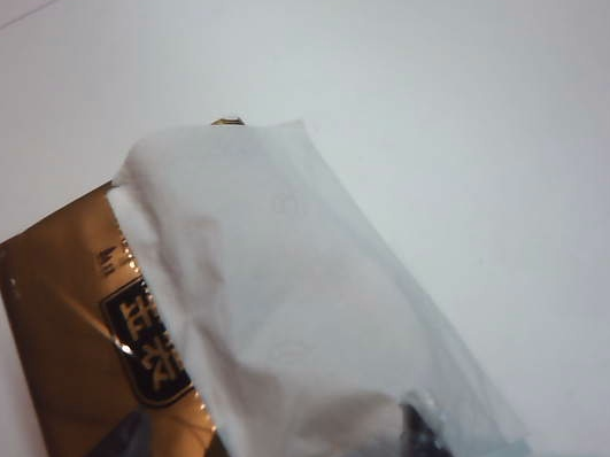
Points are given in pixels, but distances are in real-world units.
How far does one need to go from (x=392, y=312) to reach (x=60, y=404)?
92 mm

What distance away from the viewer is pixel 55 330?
0.511 feet

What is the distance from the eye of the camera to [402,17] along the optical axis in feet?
0.98

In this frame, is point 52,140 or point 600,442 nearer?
point 600,442

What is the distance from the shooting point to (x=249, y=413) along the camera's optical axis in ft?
0.42

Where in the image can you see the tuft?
(288,302)

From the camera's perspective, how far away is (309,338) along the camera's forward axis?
0.13 meters

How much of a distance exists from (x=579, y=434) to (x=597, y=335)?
0.119ft

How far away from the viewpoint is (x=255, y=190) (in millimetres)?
164

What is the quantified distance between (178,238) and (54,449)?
6.2 centimetres

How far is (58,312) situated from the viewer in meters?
0.16

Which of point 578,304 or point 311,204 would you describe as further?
point 578,304

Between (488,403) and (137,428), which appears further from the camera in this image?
(488,403)

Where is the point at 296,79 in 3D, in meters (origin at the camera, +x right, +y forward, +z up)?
(-0.004, 0.286, 0.082)

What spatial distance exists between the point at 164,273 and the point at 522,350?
0.423ft

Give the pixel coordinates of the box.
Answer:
[69,338]

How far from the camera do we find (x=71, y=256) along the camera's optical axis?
0.550 feet

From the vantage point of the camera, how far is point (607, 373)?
0.592ft

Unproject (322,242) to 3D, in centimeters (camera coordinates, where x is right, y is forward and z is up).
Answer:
(0.5, 15.2, -0.4)
